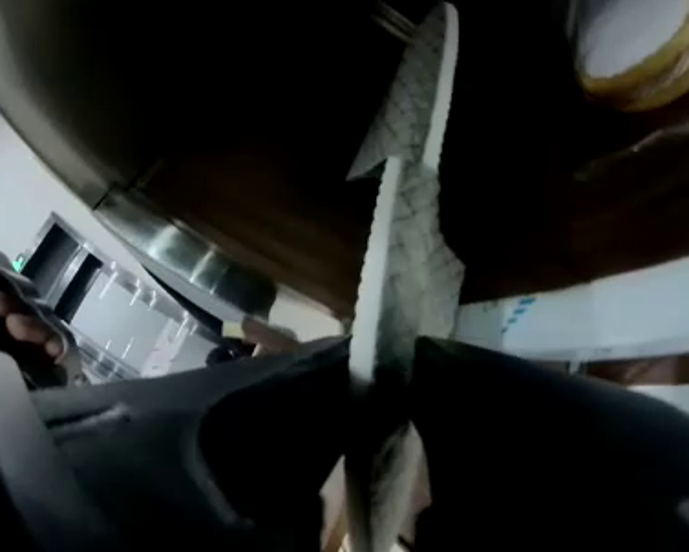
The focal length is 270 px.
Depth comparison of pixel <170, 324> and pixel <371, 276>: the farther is pixel <170, 324>.
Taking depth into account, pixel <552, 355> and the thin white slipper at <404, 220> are 8.3 centimeters apart.
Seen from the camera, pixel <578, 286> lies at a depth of 8.9 centimeters.
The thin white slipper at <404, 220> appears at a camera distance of 9.3 centimeters.
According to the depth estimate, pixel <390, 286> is 9.4 centimeters from the camera.
